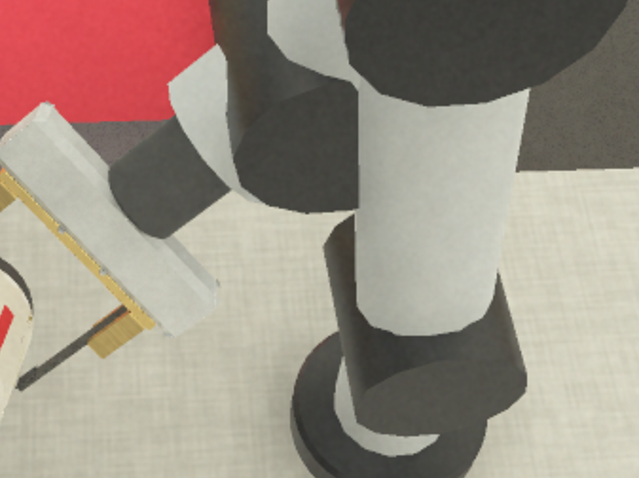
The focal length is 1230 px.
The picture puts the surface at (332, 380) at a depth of 35.4 inches.
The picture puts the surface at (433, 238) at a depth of 24.9 inches.
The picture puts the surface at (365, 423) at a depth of 30.4 inches.
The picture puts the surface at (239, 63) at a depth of 23.7 inches.
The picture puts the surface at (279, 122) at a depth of 23.0 inches.
